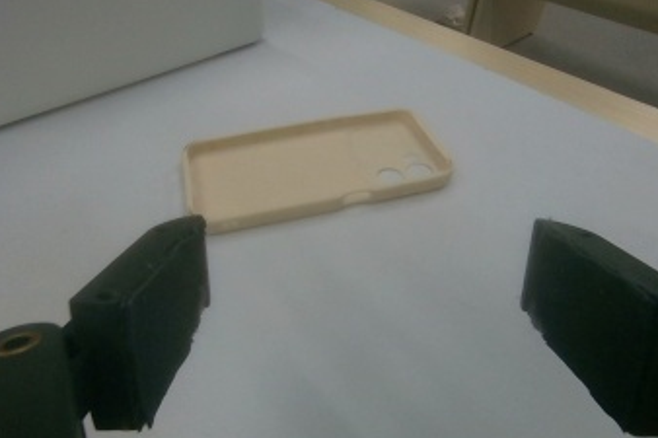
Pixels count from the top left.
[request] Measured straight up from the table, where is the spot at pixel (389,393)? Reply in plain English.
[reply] Measured up from the table, the spot at pixel (389,393) is at 0 mm.
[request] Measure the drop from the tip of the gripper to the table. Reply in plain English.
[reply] To bring its tips level with the table, the hand must descend 98 mm.
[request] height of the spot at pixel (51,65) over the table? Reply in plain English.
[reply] Measured up from the table, the spot at pixel (51,65) is at 37 mm.
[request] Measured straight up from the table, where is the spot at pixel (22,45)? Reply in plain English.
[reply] The spot at pixel (22,45) is 55 mm above the table.
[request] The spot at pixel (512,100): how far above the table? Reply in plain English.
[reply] Measured up from the table, the spot at pixel (512,100) is at 0 mm.
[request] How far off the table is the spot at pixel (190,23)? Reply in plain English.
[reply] Relative to the table, the height of the spot at pixel (190,23) is 39 mm.
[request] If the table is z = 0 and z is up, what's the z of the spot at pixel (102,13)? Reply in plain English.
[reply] Measured up from the table, the spot at pixel (102,13) is at 63 mm.
